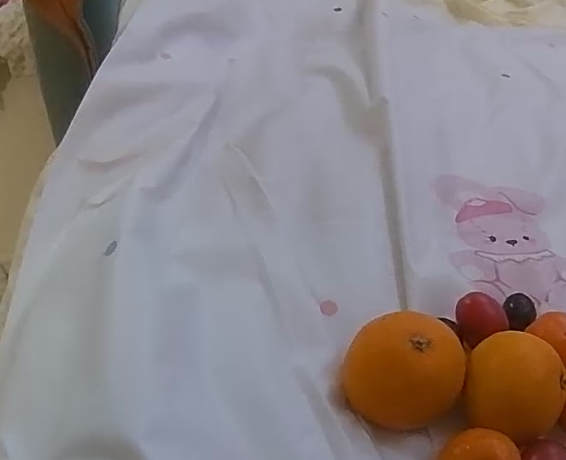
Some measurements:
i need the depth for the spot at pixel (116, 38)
About 45.2cm from the camera.
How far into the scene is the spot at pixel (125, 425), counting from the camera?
Approximately 21.7cm.
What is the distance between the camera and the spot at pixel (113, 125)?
The depth is 42.2cm.
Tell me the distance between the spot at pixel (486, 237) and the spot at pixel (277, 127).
20.4cm
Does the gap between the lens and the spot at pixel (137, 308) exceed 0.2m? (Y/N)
Y.
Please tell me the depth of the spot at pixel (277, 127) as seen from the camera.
Its depth is about 46.6cm.
